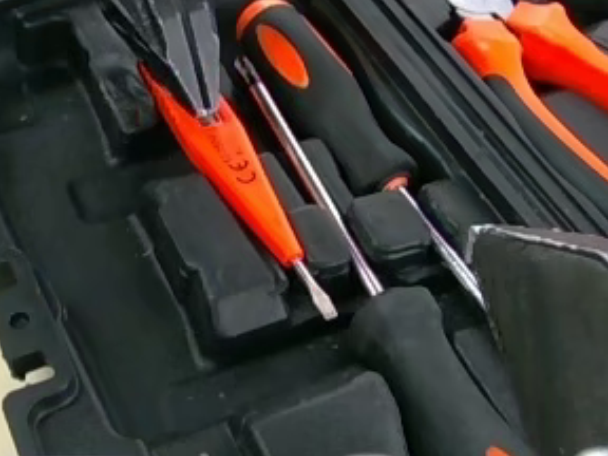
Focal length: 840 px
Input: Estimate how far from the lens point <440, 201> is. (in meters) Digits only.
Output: 0.238
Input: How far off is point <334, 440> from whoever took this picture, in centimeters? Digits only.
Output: 19.1
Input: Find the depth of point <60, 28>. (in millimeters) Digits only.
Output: 266
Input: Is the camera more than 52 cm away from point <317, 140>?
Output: Nope
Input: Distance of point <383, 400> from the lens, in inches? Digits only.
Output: 7.8
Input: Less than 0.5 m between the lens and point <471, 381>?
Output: Yep
